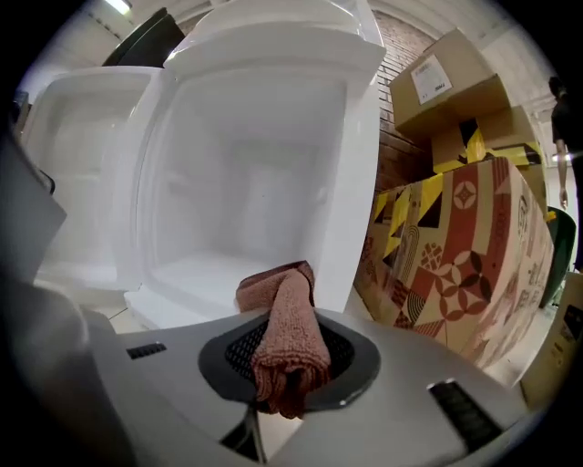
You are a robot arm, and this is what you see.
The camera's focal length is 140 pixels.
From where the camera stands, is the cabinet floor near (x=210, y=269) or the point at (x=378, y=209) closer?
In this photo, of the cabinet floor near (x=210, y=269) and the point at (x=378, y=209), the one closer to the camera is the cabinet floor near (x=210, y=269).
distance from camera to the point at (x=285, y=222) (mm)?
From where the picture was taken, the point at (x=285, y=222) is about 289 millimetres away.
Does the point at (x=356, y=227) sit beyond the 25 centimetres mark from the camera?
No
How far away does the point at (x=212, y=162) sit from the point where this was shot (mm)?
Relative to the camera, the point at (x=212, y=162) sits at a depth of 238 millimetres.
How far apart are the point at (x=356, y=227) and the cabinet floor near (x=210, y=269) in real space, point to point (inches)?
The distance from the point at (x=356, y=227) to the cabinet floor near (x=210, y=269) is 9.3 inches.
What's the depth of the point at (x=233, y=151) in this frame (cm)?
Measured from the camera, the point at (x=233, y=151) is 27.2 centimetres away.
